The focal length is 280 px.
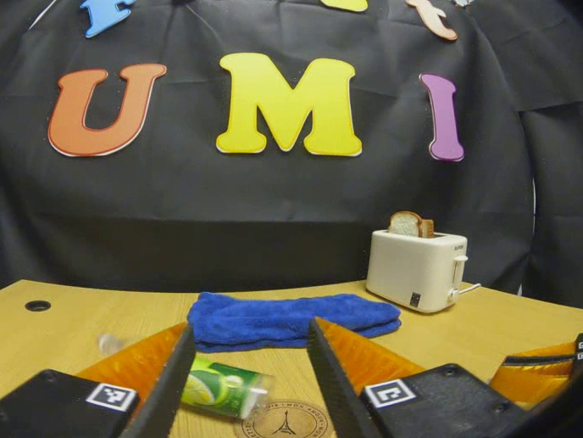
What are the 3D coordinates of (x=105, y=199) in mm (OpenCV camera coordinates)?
(-357, -42, 434)

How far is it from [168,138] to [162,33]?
13.22 inches

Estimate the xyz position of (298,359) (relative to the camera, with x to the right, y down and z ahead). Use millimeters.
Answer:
(15, 194, 292)

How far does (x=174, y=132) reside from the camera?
0.474 meters

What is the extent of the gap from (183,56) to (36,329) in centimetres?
66.5

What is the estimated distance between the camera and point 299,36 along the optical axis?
54.6cm

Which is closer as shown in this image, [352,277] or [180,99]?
[180,99]

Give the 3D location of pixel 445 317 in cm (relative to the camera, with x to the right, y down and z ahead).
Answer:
(28.1, 19.5, 39.8)

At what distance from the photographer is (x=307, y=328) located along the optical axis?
0.336 m

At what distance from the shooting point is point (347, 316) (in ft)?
1.167

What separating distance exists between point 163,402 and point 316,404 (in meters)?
0.199

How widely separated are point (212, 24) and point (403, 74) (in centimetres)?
56.3

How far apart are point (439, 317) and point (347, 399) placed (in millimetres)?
431

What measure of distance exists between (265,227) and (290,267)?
0.379ft

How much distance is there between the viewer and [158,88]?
459 millimetres

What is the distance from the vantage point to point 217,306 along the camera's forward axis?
39.7 cm

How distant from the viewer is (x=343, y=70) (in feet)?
1.919

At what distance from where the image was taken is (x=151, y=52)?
449 millimetres

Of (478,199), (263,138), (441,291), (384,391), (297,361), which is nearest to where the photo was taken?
(384,391)

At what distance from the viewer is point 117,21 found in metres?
0.408

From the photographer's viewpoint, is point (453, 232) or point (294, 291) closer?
point (294, 291)

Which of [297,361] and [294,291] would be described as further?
[294,291]

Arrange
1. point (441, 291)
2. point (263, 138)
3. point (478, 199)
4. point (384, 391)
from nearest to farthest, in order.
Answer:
point (384, 391)
point (441, 291)
point (263, 138)
point (478, 199)
